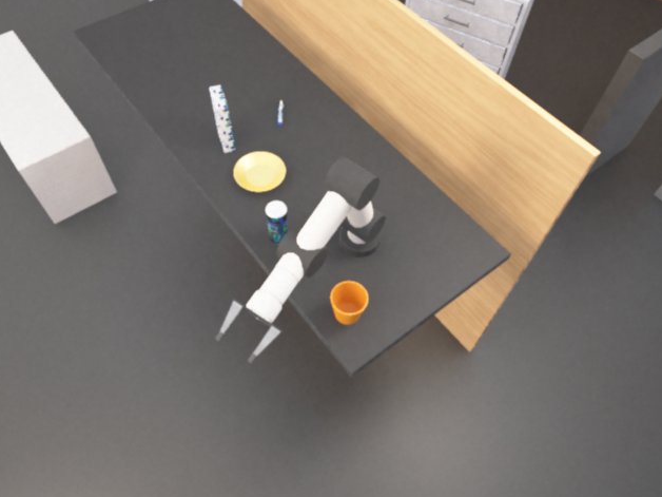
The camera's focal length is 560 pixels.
At what distance from the camera does point <376, 247> appear? [m] Answer in JSON.
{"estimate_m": 1.50}
hey which is further back, the can at pixel <276, 221> or point <573, 293>
Answer in JSON.
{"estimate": "point <573, 293>"}
Quick one: the cup at pixel <349, 302> or the plate at pixel <259, 171>, which is farther out from the camera? Answer in JSON.
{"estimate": "plate"}
please estimate depth for the box at pixel <222, 118>
[m] Answer in JSON.
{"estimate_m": 1.57}
Compute the depth of point <339, 300> in camera coordinates. [m] Answer in JSON.
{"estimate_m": 1.40}
